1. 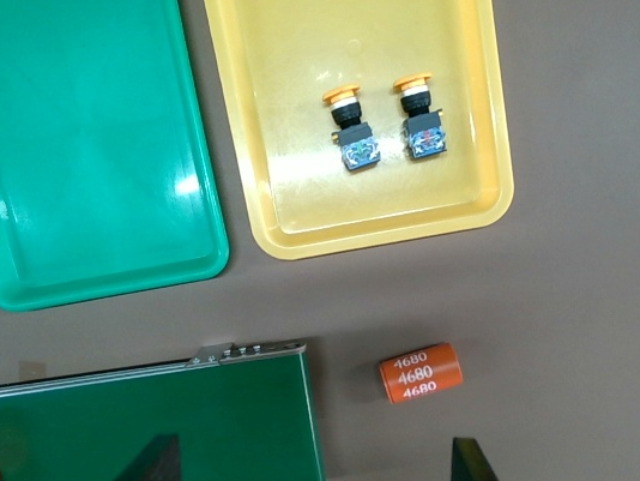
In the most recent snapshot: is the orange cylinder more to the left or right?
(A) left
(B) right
(B)

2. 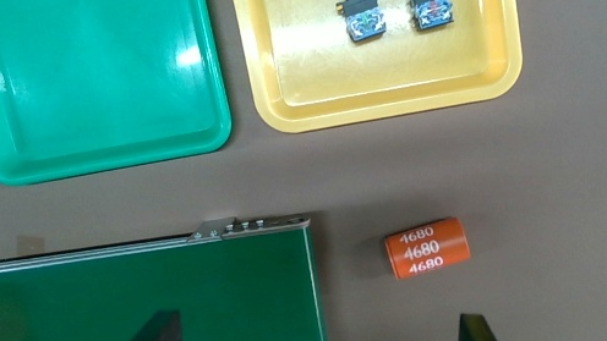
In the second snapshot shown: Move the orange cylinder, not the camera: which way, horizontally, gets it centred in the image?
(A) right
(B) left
(B)

